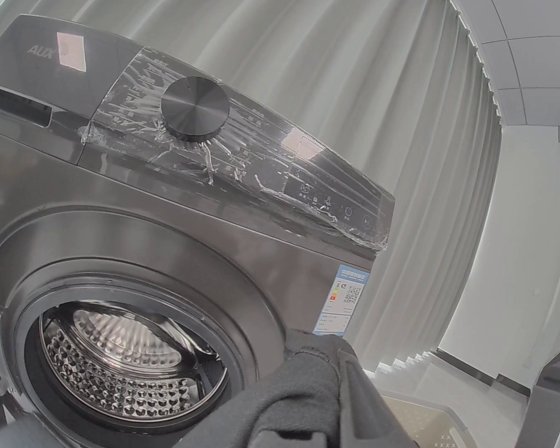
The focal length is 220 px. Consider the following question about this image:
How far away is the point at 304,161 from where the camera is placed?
0.24 metres

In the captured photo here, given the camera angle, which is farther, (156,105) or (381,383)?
(381,383)

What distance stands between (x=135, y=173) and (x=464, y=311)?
8.664ft

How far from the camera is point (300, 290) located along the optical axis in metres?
0.26

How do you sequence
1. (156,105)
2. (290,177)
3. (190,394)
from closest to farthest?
(156,105) < (290,177) < (190,394)

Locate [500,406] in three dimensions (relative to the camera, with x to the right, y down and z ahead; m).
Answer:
(1.632, 1.434, 0.747)

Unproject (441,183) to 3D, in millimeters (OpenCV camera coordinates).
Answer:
(988, -274, 1107)

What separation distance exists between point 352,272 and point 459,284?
2171mm

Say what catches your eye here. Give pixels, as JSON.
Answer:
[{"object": "garment", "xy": [294, 398]}]

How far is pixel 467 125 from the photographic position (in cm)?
114.3

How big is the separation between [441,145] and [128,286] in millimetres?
1456

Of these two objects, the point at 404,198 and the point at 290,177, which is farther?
the point at 404,198

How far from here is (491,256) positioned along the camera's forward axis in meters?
1.53

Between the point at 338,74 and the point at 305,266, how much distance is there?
76.0cm

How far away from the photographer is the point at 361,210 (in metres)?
0.27

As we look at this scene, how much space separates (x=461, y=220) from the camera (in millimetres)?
1321

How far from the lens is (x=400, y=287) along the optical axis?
1112mm

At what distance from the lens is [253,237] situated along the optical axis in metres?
0.23
